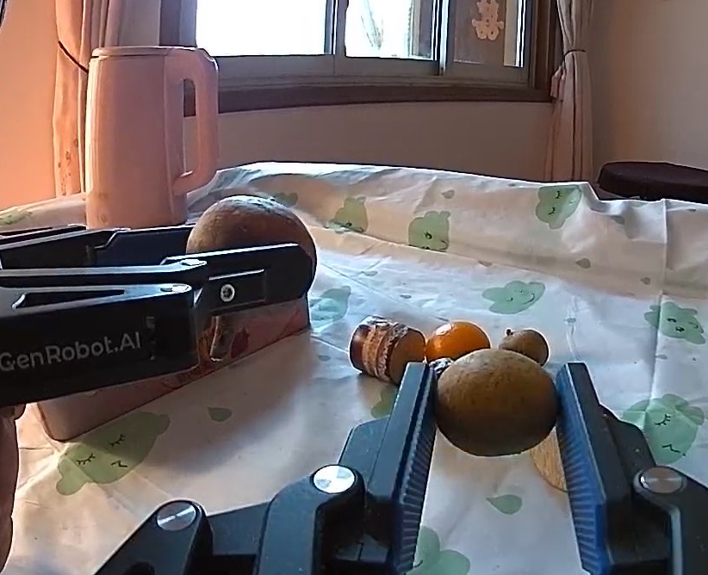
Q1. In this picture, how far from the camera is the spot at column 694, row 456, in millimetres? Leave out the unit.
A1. 197

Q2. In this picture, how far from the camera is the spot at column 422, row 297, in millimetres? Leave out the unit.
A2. 400

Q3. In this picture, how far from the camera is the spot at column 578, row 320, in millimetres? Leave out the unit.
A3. 338

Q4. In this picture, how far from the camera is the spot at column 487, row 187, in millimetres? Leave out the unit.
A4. 500

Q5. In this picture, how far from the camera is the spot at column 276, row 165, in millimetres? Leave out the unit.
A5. 650

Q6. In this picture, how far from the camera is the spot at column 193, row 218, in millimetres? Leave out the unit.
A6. 644

